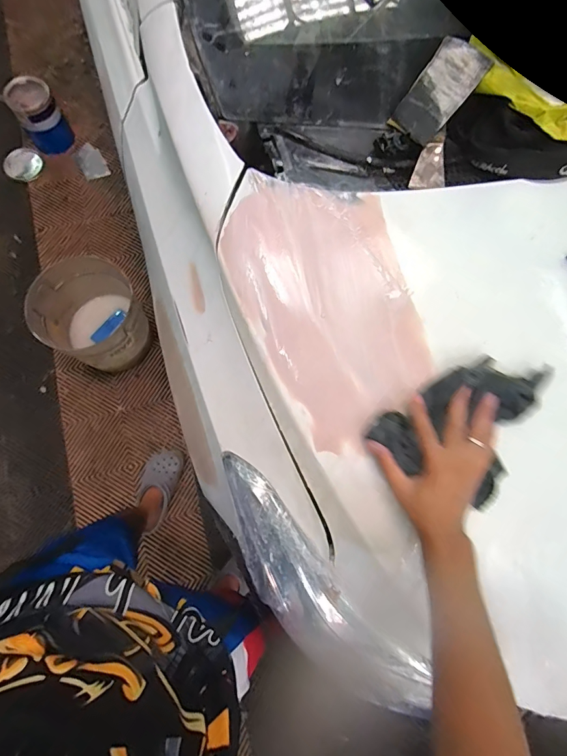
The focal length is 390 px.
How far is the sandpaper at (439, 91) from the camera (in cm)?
50.4
